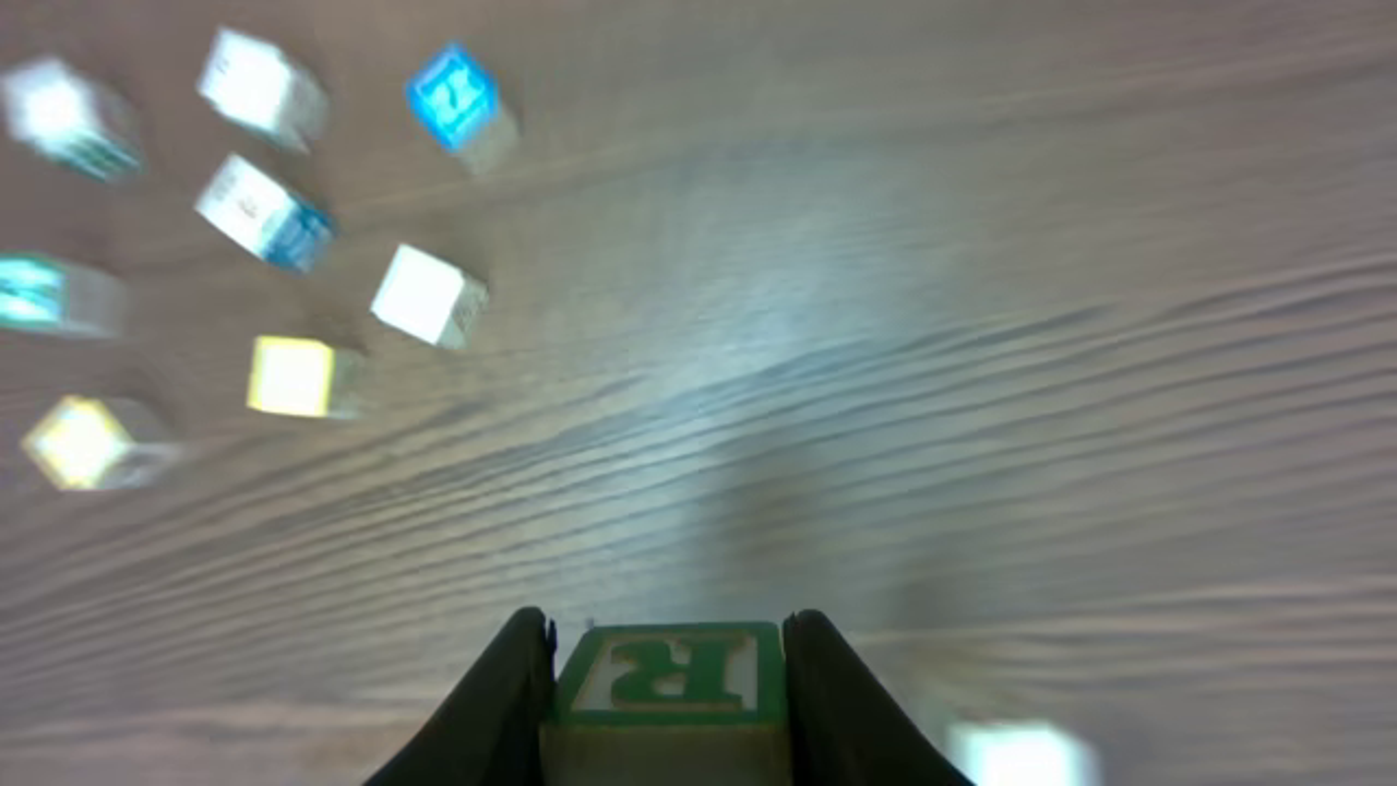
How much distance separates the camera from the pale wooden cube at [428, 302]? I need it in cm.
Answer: 29.2 cm
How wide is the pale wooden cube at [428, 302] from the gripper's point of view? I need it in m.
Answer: 0.040 m
